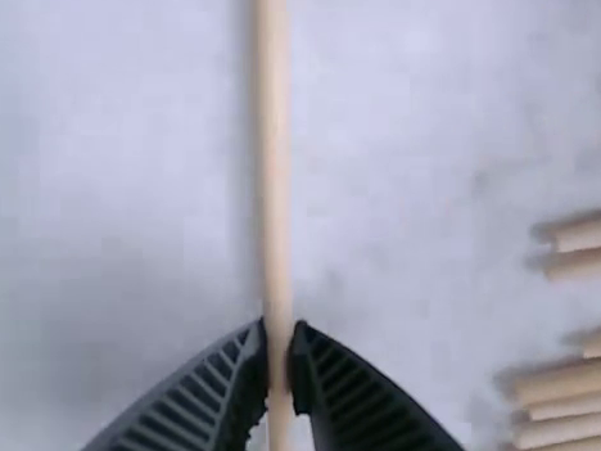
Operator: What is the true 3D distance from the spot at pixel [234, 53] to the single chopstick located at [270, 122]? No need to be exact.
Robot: 14 mm
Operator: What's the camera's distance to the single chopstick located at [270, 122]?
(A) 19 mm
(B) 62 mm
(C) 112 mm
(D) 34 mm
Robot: (C)
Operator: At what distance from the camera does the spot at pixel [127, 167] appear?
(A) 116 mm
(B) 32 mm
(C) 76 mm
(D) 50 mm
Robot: (A)
